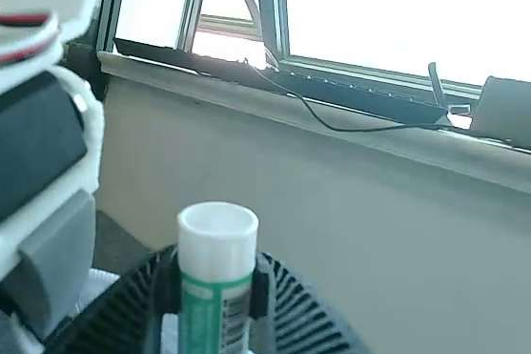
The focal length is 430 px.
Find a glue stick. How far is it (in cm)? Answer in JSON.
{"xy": [214, 311], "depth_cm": 11.5}
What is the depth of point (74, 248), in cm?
11.0
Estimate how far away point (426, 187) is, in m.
0.412
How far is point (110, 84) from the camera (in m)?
0.697
